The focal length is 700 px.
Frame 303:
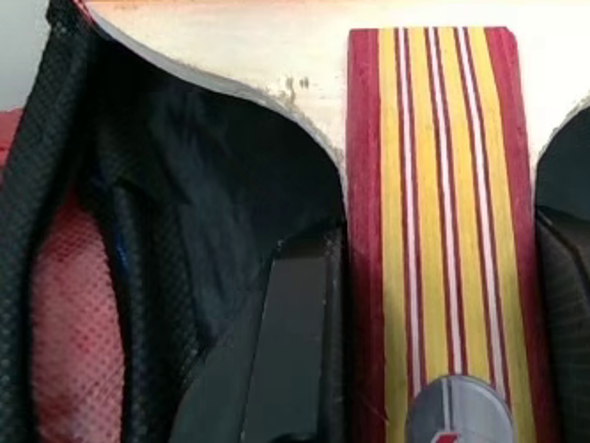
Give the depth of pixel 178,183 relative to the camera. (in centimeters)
approx. 12.7 centimetres
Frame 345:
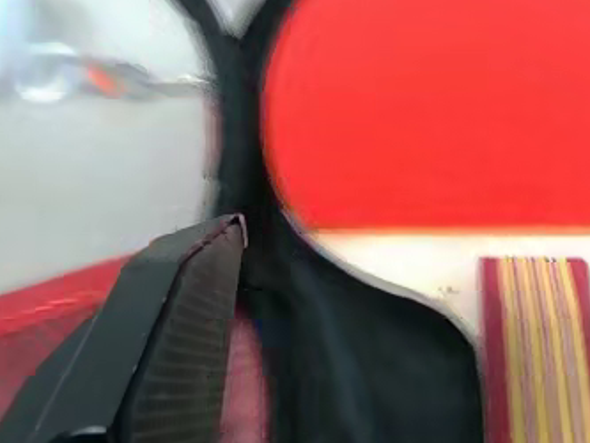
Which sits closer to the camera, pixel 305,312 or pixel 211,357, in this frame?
pixel 211,357
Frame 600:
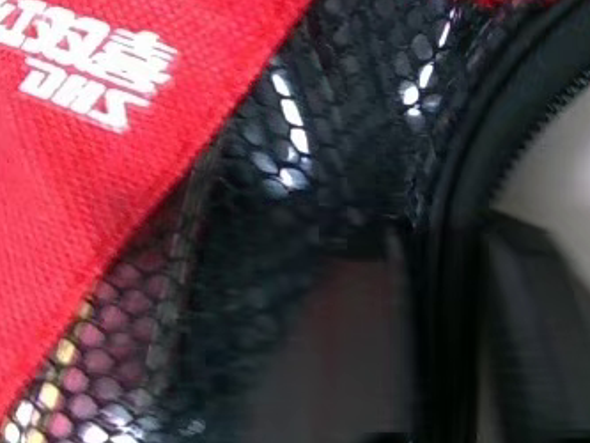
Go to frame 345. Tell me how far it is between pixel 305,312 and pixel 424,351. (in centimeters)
approx. 3.2 centimetres
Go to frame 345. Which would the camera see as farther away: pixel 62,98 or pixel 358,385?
pixel 62,98
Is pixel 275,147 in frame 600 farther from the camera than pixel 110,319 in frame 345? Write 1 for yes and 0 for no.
1
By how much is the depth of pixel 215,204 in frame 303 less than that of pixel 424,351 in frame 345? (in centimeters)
4.5 centimetres
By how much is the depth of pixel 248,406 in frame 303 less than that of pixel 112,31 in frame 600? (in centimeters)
4.3 centimetres
